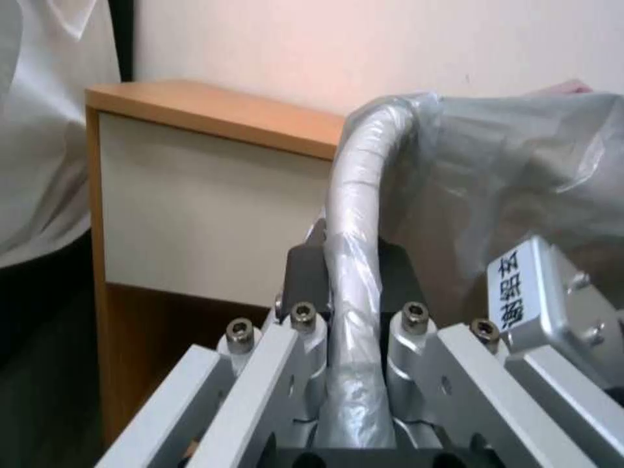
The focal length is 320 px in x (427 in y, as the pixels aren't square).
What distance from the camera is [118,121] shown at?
0.32 meters

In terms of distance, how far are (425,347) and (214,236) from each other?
1.001ft

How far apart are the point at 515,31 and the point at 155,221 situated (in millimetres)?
727

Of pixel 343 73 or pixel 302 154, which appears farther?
pixel 343 73

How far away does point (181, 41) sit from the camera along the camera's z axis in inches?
23.78

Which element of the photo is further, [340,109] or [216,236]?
[340,109]

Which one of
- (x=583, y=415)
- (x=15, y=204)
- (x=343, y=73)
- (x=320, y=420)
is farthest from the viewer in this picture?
(x=343, y=73)

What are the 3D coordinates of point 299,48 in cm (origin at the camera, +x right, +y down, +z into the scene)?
(-2.2, -27.6, 62.2)

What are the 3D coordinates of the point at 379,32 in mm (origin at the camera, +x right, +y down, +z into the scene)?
(136, -301, 624)

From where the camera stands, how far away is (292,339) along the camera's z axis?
86mm

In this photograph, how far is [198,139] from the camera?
327 millimetres

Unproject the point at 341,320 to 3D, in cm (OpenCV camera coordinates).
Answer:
(1.0, 2.1, 10.1)

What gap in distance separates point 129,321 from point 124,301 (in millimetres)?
34

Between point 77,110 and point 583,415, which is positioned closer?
point 583,415

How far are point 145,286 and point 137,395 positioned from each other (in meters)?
0.21

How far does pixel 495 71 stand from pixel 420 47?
170 millimetres

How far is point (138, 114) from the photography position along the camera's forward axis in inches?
11.99

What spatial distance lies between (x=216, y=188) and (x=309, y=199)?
0.333 feet

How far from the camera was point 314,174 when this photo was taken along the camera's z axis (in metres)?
0.34

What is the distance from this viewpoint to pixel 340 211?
0.12 meters

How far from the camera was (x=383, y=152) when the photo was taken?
0.404 ft

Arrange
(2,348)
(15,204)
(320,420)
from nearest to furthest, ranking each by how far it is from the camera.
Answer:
(320,420), (15,204), (2,348)

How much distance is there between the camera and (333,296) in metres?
0.11
